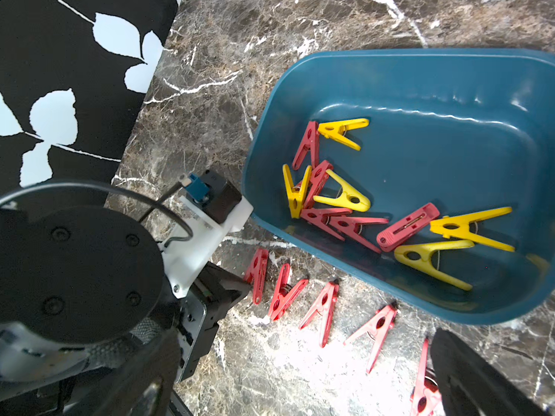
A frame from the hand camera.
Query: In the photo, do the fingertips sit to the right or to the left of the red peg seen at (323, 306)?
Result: left
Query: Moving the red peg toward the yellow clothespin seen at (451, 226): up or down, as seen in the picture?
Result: up
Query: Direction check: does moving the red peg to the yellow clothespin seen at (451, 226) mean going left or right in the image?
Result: right
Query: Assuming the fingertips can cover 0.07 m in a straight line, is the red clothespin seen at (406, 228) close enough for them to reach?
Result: Nope.
